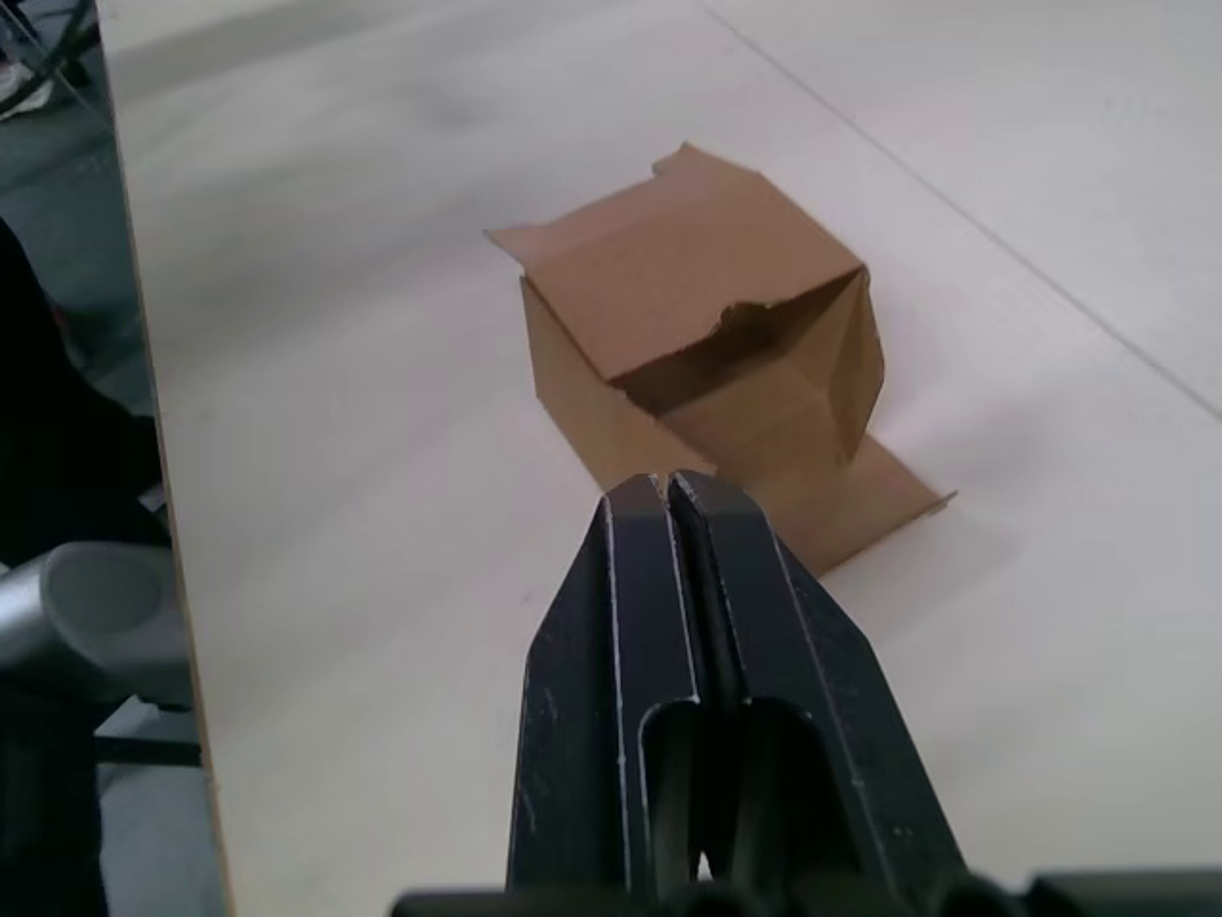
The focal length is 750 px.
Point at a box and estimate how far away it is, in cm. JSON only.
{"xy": [701, 333], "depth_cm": 22.8}
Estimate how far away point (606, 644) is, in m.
0.065
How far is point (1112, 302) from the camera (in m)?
0.303
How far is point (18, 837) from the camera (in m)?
0.348
